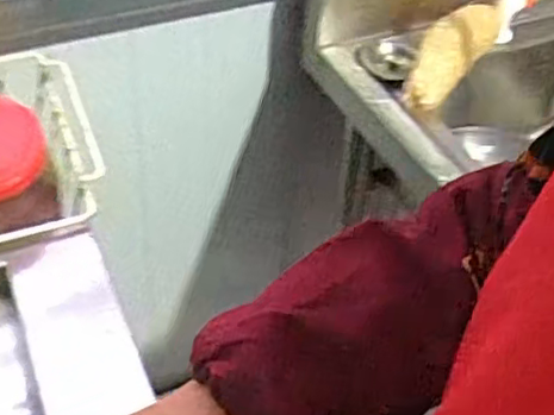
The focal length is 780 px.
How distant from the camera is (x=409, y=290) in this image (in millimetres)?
415

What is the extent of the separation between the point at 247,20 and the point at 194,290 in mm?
610

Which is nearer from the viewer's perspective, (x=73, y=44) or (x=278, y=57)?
(x=73, y=44)

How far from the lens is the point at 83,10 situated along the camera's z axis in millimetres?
894

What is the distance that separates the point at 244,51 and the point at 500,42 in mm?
361

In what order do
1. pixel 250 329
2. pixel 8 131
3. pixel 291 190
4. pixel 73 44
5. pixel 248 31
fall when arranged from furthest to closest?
pixel 291 190
pixel 248 31
pixel 73 44
pixel 8 131
pixel 250 329

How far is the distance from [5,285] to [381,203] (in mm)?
628

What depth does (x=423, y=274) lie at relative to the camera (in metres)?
0.416

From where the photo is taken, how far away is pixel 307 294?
417 millimetres

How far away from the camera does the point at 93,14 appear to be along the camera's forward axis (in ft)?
2.976

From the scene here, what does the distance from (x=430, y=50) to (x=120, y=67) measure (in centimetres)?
42.4

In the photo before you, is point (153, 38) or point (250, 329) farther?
point (153, 38)

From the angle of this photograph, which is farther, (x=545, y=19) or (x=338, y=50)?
(x=545, y=19)

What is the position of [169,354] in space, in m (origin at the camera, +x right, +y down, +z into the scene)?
(-0.211, 0.292, 1.568)

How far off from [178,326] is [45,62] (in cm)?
80.9

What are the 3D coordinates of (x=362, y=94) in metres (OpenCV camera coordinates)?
(0.110, -0.145, 0.988)

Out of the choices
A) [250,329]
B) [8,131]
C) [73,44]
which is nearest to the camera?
[250,329]

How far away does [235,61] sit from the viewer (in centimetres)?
113.5

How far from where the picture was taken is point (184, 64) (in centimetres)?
110.7

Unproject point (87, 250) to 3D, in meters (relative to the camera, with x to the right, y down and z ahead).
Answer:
(-0.182, 0.041, 0.763)

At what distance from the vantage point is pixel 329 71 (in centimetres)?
99.6

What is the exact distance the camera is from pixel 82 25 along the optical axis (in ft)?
2.990

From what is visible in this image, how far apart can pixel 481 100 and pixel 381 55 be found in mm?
201
